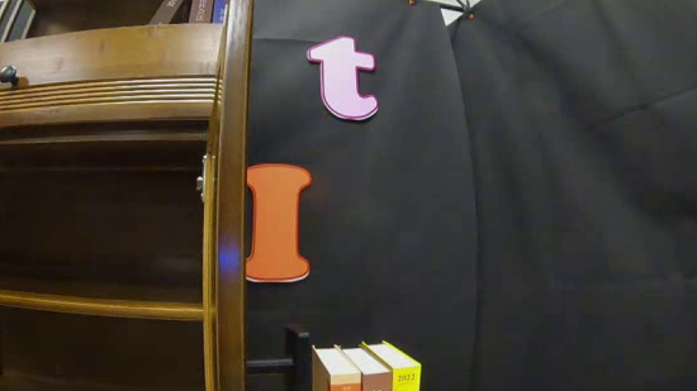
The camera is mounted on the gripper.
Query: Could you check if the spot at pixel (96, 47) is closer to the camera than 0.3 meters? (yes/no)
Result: no
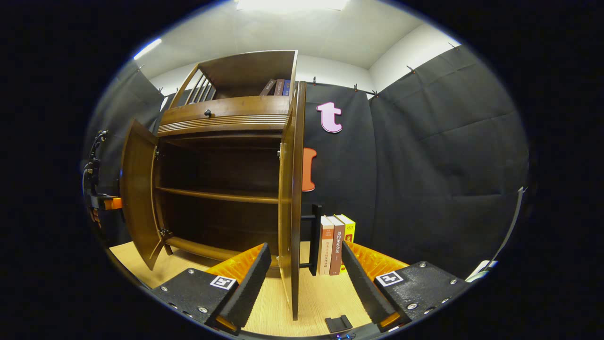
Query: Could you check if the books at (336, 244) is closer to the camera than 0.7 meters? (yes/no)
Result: yes
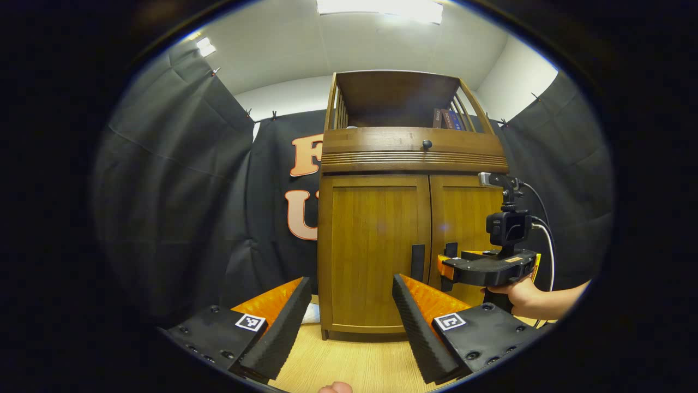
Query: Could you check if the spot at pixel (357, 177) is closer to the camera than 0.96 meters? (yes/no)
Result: yes
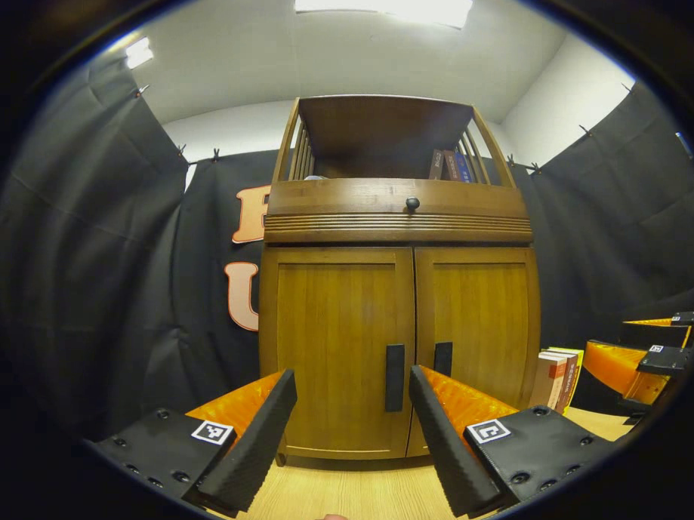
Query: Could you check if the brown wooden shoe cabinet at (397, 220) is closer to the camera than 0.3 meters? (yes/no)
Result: no
